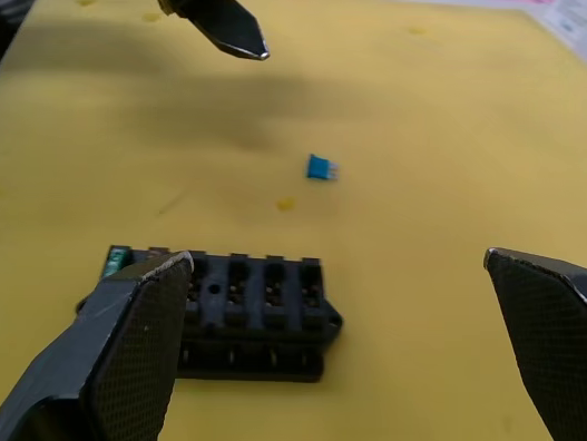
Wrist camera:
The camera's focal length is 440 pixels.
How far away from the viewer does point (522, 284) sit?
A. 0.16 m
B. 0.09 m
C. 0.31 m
B
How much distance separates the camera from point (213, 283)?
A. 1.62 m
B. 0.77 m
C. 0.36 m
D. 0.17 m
D
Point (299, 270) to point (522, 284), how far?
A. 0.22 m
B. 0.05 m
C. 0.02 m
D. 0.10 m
D
